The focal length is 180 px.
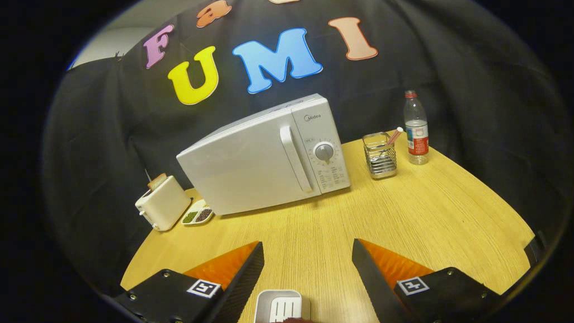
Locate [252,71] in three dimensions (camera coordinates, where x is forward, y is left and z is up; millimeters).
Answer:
(736, 171, 469)

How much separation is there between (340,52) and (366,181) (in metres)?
0.666

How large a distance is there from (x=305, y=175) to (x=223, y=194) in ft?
0.746

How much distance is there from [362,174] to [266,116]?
29.4 centimetres

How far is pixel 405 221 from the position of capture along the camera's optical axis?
263 millimetres

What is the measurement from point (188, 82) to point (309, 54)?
24.00 inches

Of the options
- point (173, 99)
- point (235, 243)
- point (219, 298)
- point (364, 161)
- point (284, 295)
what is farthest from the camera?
point (173, 99)

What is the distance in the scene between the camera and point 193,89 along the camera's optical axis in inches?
30.54

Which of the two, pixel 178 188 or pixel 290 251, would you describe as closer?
pixel 290 251

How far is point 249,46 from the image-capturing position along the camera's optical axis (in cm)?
67.7

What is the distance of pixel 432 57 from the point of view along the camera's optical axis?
430 mm

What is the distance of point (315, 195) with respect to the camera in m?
0.427

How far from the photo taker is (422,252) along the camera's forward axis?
0.191 meters

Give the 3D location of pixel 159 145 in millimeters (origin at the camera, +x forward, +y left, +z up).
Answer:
(865, 737, 114)

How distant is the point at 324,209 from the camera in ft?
1.267

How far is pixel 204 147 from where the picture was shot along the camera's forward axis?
15.56 inches

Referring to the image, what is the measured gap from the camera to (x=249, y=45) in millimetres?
676

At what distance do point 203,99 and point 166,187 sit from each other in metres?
0.503

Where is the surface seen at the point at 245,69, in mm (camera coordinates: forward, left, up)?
(731, 204, 487)

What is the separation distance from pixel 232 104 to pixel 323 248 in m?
0.782

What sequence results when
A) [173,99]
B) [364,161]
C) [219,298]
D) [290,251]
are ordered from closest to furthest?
1. [219,298]
2. [290,251]
3. [364,161]
4. [173,99]

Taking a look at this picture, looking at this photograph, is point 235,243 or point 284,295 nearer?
point 284,295

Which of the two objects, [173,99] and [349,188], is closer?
[349,188]
